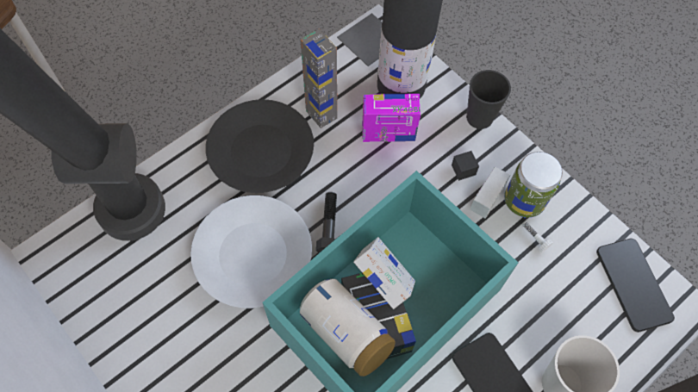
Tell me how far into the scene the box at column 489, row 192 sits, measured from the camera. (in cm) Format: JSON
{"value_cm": 110.6}
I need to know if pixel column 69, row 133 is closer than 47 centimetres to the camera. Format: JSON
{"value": false}
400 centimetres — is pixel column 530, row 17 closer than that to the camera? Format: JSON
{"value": true}
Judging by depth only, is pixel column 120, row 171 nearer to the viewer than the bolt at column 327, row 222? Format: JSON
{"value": true}
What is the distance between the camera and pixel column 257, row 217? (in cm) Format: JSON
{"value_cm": 111.6}
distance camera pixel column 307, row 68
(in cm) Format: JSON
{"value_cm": 108.5}
